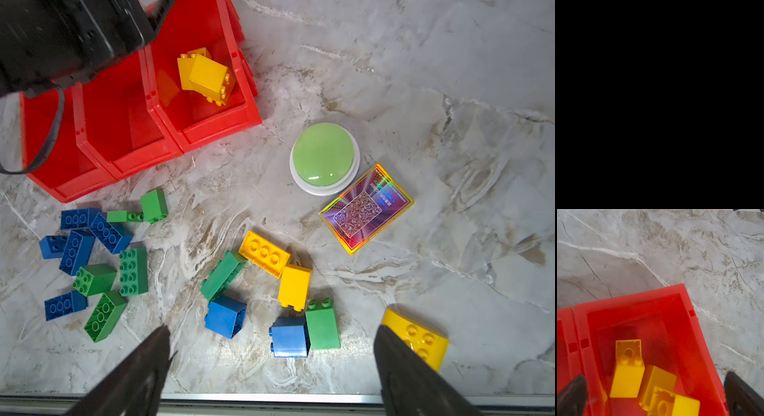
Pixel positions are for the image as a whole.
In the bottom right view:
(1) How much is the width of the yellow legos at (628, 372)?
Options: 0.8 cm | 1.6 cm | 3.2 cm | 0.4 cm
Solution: 3.2 cm
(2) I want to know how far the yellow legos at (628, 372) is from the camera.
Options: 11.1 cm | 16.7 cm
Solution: 16.7 cm
